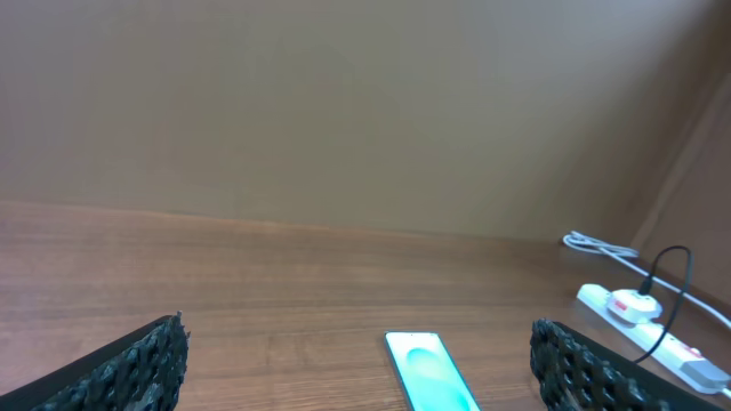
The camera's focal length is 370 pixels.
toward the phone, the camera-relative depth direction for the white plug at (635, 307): closer
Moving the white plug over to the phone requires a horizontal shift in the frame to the left.
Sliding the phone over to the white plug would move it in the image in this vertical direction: up.
